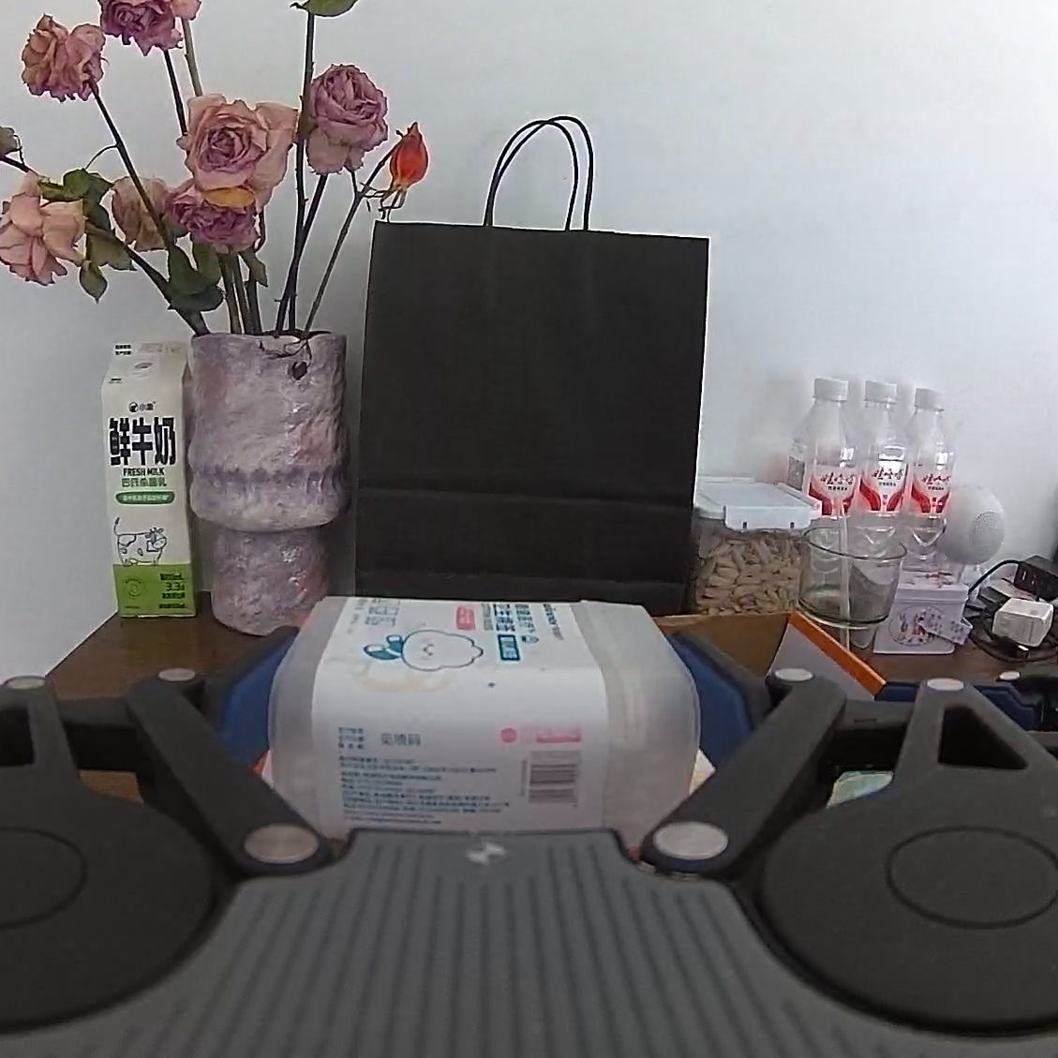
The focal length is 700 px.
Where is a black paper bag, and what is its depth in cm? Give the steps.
Location: (533, 365)
Opposite edges: (363, 349), (701, 370)
Apparent span = √((701 − 363)² + (370 − 349)²) = 339 px
Actual span ≈ 25.2 cm
Depth = focal length × actual span / apparent span = 700 × 25.2 / 339 = 52.0 cm
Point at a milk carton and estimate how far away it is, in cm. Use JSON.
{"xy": [143, 383], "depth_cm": 52.5}
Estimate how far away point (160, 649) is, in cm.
50.1
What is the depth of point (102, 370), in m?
0.616
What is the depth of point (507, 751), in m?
0.109
